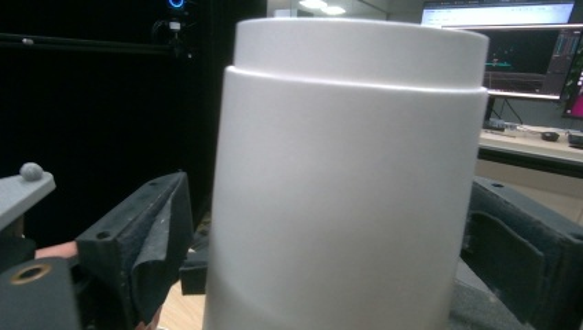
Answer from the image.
Planning a pinch grasp on the top cup: how wide is it, in inches? Tell me briefly.
I'd put it at 0.4 inches.
length the top cup please
Use inches. Tell me briefly.
It's 2.2 inches long.
